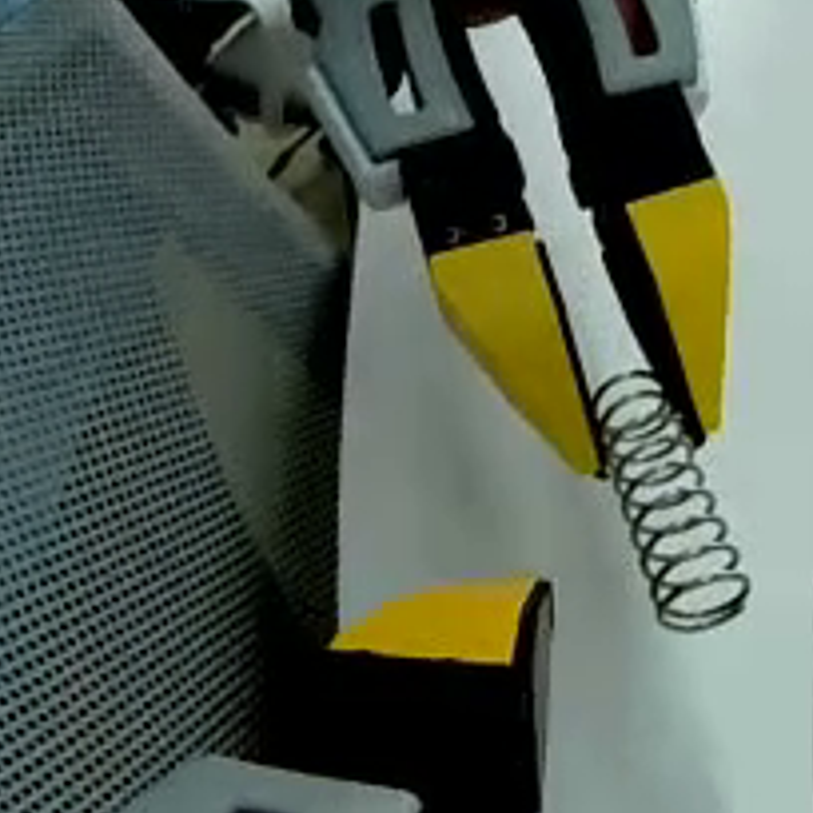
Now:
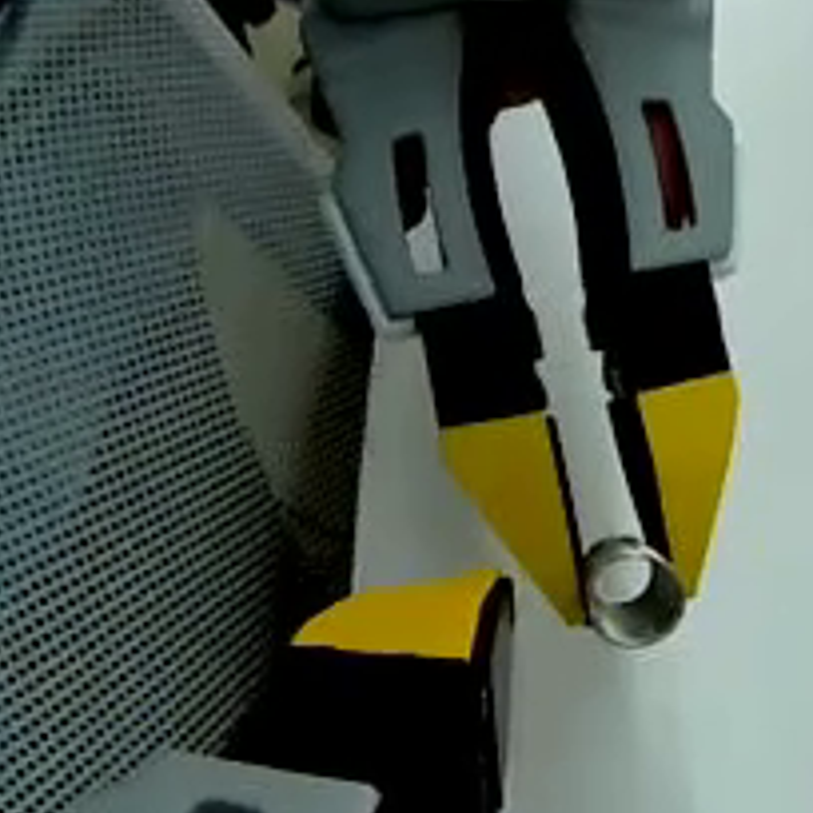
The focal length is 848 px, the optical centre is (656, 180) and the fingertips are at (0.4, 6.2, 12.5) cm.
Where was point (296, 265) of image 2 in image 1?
[266, 308]
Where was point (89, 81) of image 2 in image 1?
[52, 119]
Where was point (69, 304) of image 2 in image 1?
[40, 332]
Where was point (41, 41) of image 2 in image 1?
[6, 81]
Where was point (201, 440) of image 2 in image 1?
[177, 475]
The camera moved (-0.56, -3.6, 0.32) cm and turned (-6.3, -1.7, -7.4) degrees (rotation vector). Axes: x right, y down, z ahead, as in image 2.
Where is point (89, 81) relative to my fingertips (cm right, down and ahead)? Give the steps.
In image 1: (52, 119)
Lens distortion: too large to triangulate
Estimated depth ≈ 21.4 cm
Right of the camera ≈ -17.2 cm
Down from the camera ≈ -3.0 cm
Offset = (right, down, depth) - fingertips = (-17.2, -3.0, 21.4) - (0.4, 6.2, 12.5) = (-17.6, -9.2, 8.9) cm
Would closing now pinch that exact spot? no
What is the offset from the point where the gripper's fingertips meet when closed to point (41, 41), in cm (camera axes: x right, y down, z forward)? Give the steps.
In image 1: (6, 81)
Lens distortion: too large to triangulate
Estimated depth ≈ 19.8 cm
Right of the camera ≈ -18.0 cm
Down from the camera ≈ -4.1 cm
Offset = (right, down, depth) - fingertips = (-18.0, -4.1, 19.8) - (0.4, 6.2, 12.5) = (-18.4, -10.3, 7.3) cm
Would closing now pinch that exact spot? no
